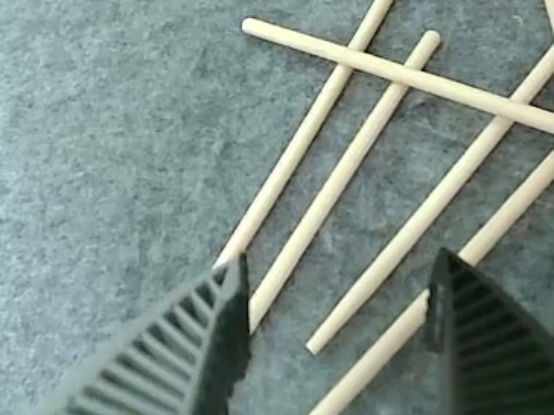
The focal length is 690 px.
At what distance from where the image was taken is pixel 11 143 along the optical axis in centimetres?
24.1

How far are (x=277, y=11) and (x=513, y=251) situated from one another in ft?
0.39

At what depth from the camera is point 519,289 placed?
0.19 meters

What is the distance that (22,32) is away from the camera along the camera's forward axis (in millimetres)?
260

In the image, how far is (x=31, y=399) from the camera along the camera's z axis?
0.20 metres

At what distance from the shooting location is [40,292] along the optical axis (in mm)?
217

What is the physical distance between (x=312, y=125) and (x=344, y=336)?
0.223 ft

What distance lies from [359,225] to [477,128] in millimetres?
49

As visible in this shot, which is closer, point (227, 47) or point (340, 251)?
point (340, 251)

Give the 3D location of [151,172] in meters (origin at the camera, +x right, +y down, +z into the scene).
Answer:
(-0.041, -0.012, 0.226)

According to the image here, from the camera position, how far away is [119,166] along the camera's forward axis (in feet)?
0.75

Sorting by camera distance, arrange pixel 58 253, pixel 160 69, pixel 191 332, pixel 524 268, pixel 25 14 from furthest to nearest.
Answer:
pixel 25 14 > pixel 160 69 > pixel 58 253 > pixel 524 268 > pixel 191 332

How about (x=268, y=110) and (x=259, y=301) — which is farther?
(x=268, y=110)

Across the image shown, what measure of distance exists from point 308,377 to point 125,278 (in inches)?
2.51

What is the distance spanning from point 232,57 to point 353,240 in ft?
0.27

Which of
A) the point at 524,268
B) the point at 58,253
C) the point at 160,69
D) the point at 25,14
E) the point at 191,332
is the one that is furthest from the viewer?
the point at 25,14

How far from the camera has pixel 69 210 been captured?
8.91 inches

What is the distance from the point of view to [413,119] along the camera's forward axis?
0.710 ft

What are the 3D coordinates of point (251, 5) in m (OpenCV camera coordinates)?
(-0.009, -0.073, 0.246)

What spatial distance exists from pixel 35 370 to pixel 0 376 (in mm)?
11

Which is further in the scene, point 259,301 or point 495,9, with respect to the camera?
point 495,9

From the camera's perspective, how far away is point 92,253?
0.22 m

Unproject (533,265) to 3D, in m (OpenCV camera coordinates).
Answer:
(0.072, 0.016, 0.192)
